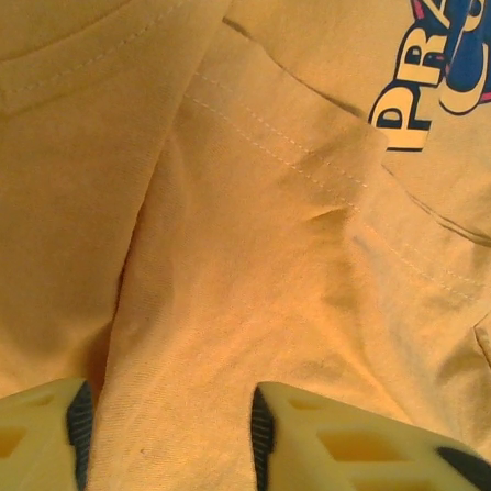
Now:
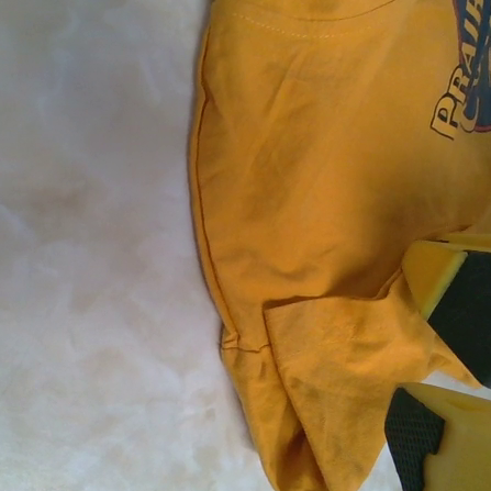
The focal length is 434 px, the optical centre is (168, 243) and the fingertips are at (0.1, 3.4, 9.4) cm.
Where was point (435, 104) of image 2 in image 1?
[371, 109]
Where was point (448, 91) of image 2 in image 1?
[396, 78]
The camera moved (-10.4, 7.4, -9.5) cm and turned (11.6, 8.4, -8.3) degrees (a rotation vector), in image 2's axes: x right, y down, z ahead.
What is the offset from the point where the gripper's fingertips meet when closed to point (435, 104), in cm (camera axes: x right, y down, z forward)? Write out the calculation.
Match in image 1: (371, 109)
Lens distortion: small
Without the rotation = (371, 109) rotated by (-11.6, -8.4, 8.3) degrees = (302, 229)
Disparity in x = 302 − 435 = -133 px
Pixels from centre = 302 − 168 = 134 px
Depth = (focal length × move right − pixels from centre × move ahead) / disparity = (434 × (-10.4) − 134 × (-9.5)) / (-133) = (-4513.6 − (-1273)) / (-133) = -3240.6 / (-133) = 24.4 cm
Right of the camera ≈ 15.2 cm
Down from the camera ≈ -7.9 cm
From the fingertips = (right, down, depth) − fingertips = (15.2, -7.9, 24.4) − (0.1, 3.4, 9.4) = (15.1, -11.3, 15.0) cm
Between the fingers? no
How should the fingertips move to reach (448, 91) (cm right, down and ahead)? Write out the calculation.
Match in image 1: (396, 78)
Lens distortion: small
Without the rotation = (396, 78) rotated by (-11.6, -8.4, 8.3) degrees = (325, 205)
Disparity in x = 325 − 448 = -123 px
Pixels from centre = 325 − 168 = 157 px
Depth = (focal length × move right − pixels from centre × move ahead) / disparity = (434 × (-10.4) − 157 × (-9.5)) / (-123) = (-4513.6 − (-1491.5)) / (-123) = -3022.1 / (-123) = 24.6 cm
Right of the camera ≈ 16.1 cm
Down from the camera ≈ -8.7 cm
From the fingertips = (right, down, depth) − fingertips = (16.1, -8.7, 24.6) − (0.1, 3.4, 9.4) = (16.0, -12.1, 15.2) cm
Between the fingers? no
